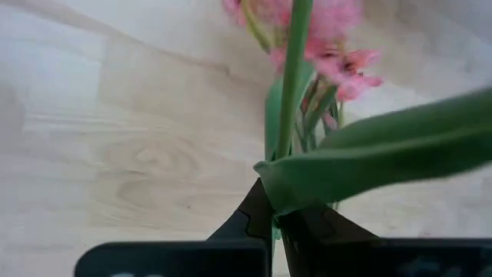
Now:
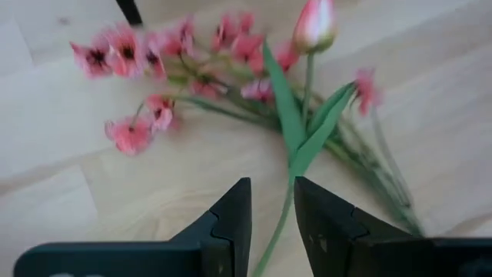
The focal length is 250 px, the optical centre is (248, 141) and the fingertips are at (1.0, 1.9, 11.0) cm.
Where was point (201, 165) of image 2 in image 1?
[211, 121]
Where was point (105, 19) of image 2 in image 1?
out of view
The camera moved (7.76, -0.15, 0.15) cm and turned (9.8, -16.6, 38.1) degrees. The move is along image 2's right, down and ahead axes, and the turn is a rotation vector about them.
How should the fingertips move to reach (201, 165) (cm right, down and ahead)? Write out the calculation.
Same point in image 1: (211, 121)
Lens distortion: small
With the camera's turn undone = (211, 121) rotated by (-9.8, 16.6, -38.1) degrees = (288, 165)
Shift in x = 288 - 201 = 87 px
Pixels from centre = 288 - 248 = 40 px
Depth = (focal length · move right - pixels from centre · move ahead) / shift = (250 · 7.76 - 40 · 0.15) / 87 = (1940 - 6) / 87 = 1934 / 87 = 22.2 cm
Right of the camera = (x - centre x) · depth / focal length = (201 - 248) · 22.2 / 250 = -4.2 cm
Down from the camera = (y - centre y) · depth / focal length = (165 - 141) · 22.2 / 250 = 2.1 cm
Offset = (right, down, depth) - fingertips = (-4.2, 2.1, 22.2) - (1.0, 1.9, 11.0) = (-5.2, 0.2, 11.2) cm
If I closed now, would that point be between the fingertips? no
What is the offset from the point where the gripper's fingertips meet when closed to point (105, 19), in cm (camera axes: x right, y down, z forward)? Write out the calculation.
Same point in image 1: out of view, so can't triangulate
Depth by eye ≈ 22.6 cm
Right of the camera ≈ -13.1 cm
Down from the camera ≈ -11.1 cm
Offset = (right, down, depth) - fingertips = (-13.1, -11.1, 22.6) - (1.0, 1.9, 11.0) = (-14.1, -13.0, 11.6) cm
If I closed now, would that point be between the fingertips? no
